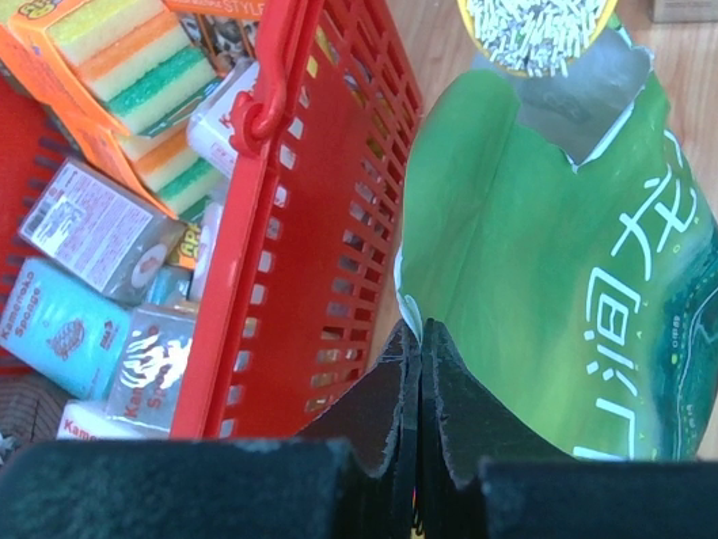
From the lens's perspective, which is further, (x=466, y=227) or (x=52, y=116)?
(x=52, y=116)

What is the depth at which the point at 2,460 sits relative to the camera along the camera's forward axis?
42.6cm

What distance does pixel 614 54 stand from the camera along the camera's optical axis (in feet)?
0.631

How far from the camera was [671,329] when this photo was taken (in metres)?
0.244

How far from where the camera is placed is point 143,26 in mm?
374

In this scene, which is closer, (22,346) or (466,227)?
(466,227)

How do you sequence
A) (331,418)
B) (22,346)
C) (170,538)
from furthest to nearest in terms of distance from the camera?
(22,346)
(331,418)
(170,538)

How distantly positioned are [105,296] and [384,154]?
21.5cm

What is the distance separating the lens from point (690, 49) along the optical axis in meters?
0.394

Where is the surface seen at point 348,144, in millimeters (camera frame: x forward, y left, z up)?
(339, 5, 72)

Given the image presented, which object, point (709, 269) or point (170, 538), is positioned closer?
point (170, 538)

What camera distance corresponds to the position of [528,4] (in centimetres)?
18.0

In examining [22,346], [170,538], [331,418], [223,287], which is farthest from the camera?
[22,346]

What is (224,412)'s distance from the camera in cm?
26.4

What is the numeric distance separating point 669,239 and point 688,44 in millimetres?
253

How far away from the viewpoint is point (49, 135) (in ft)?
1.571

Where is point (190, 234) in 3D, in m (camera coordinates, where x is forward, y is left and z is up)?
(0.445, 0.121, 0.026)

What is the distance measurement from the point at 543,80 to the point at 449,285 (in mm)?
96

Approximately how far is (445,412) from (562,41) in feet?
0.456

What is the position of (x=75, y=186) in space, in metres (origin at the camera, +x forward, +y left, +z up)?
(0.455, 0.207, 0.061)

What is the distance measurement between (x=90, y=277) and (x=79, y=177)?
0.083 metres

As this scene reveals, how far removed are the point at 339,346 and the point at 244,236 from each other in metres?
0.168

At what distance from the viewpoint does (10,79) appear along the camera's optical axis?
1.426ft
